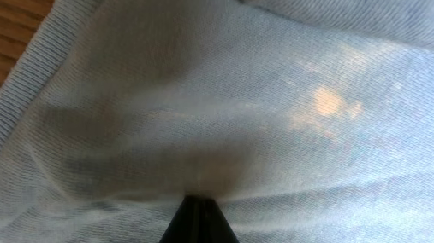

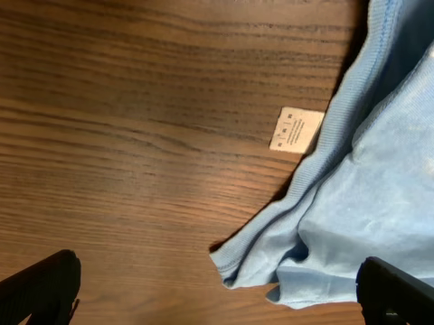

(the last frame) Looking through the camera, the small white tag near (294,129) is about 0.160m away.
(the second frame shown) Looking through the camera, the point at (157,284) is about 0.234m away.
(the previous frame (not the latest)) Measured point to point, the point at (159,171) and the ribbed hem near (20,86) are 0.046m apart.
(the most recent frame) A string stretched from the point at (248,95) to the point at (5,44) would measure 0.110m.
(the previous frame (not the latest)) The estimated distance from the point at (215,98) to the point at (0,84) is 0.060m.
